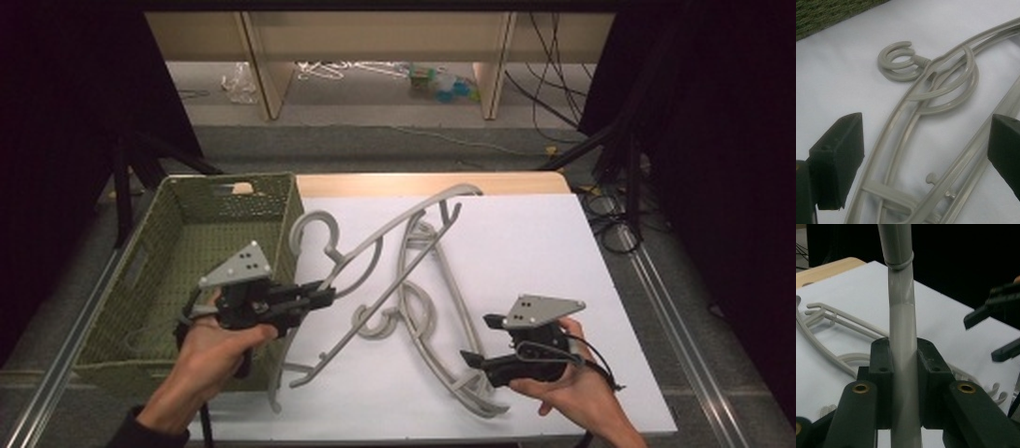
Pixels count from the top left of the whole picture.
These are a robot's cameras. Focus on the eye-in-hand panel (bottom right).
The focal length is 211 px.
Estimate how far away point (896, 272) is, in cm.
11.5
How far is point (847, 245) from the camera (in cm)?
143.6
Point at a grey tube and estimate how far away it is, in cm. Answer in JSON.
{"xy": [903, 369], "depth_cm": 9.3}
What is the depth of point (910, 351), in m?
0.097
